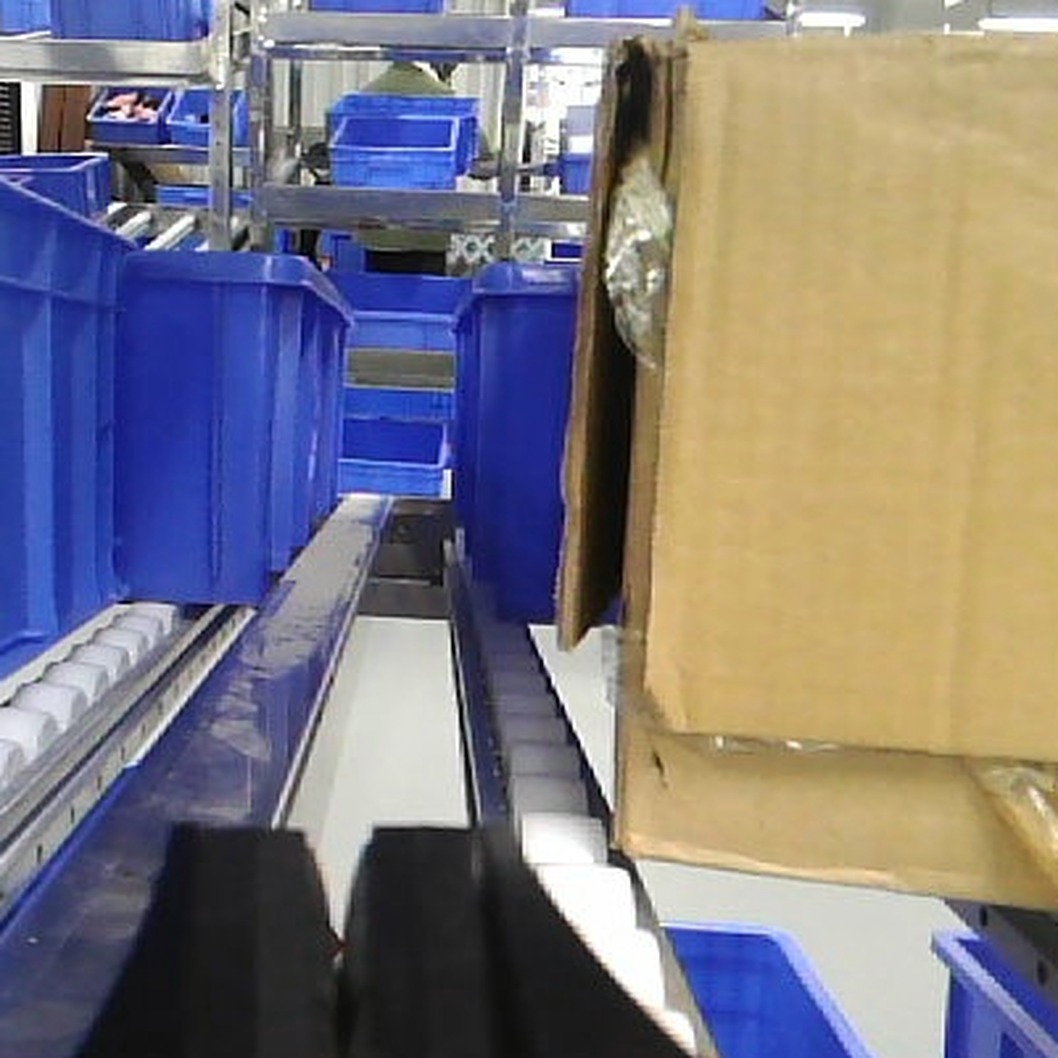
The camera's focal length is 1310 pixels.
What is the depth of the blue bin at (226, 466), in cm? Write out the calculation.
Physical size ≈ 16.7 cm
Edges: (220, 601), (237, 255)
Size in pixels = √((237 − 220)² + (601 − 255)²) = 346 px
Distance from the camera = focal length × physical size ÷ size in pixels = 1310 × 16.7 ÷ 346 = 63.2 cm
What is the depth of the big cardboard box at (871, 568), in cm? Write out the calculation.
Physical size ≈ 19.2 cm
Edges: (871, 40), (871, 882)
Size in pixels = 882 − 40 = 842 px
Distance from the camera = focal length × physical size ÷ size in pixels = 1310 × 19.2 ÷ 842 = 29.9 cm
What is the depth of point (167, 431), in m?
0.629
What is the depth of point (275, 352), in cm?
64.8
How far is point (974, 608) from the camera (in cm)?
29.5
